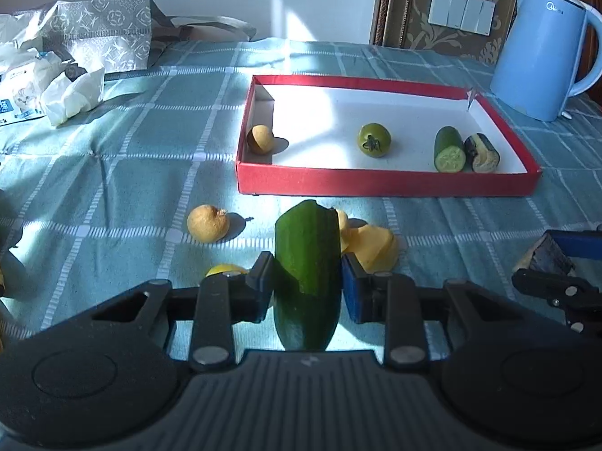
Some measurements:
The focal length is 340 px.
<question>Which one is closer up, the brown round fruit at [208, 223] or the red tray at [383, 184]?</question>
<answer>the brown round fruit</answer>
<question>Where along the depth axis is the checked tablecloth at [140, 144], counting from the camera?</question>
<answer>32.7 cm</answer>
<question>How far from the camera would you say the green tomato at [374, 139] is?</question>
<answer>31.8 cm</answer>
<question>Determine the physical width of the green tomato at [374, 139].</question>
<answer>3.3 cm</answer>
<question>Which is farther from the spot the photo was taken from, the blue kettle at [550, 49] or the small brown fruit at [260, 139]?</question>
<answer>the blue kettle</answer>
